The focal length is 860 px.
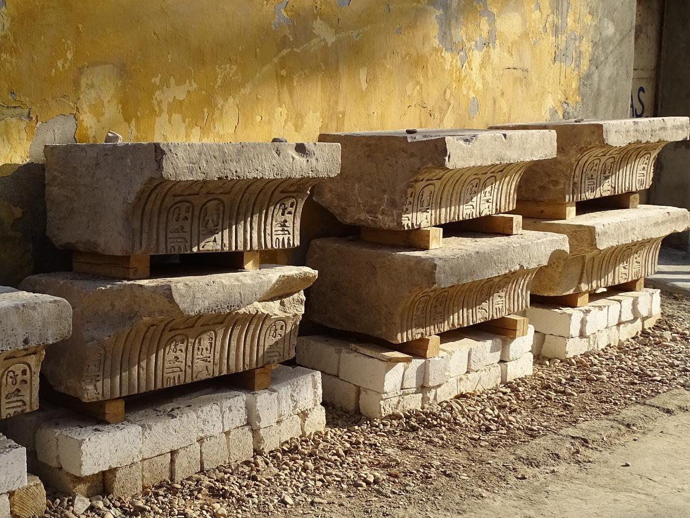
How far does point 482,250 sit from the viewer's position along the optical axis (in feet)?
15.1

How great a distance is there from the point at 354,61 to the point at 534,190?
151cm

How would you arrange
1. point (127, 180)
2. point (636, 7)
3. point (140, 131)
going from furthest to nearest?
1. point (636, 7)
2. point (140, 131)
3. point (127, 180)

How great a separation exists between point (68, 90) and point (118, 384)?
1292mm

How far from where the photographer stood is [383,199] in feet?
14.8

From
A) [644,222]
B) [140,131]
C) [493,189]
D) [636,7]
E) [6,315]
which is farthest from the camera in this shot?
[636,7]

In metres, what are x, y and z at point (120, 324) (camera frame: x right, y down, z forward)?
(-0.87, 0.25, 3.34)

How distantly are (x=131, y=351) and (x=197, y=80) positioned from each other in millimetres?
1487

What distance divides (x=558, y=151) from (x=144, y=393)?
121 inches

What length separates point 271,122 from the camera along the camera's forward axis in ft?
15.2

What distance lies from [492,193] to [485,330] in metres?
0.84

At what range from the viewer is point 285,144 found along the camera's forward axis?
12.0 feet

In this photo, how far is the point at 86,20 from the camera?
375 cm

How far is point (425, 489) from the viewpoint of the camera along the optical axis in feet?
12.0

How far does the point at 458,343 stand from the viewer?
4.87 metres

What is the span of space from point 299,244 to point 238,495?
1.65m

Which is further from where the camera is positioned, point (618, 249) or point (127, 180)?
point (618, 249)

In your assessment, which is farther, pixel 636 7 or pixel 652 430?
pixel 636 7

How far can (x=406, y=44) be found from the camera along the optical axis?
5.42 meters

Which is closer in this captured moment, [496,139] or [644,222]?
[496,139]

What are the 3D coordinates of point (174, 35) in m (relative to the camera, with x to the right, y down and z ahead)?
(-0.81, -1.06, 4.12)

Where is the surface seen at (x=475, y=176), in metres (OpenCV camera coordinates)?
(0.72, -0.45, 4.73)

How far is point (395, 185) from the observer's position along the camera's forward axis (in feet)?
14.5
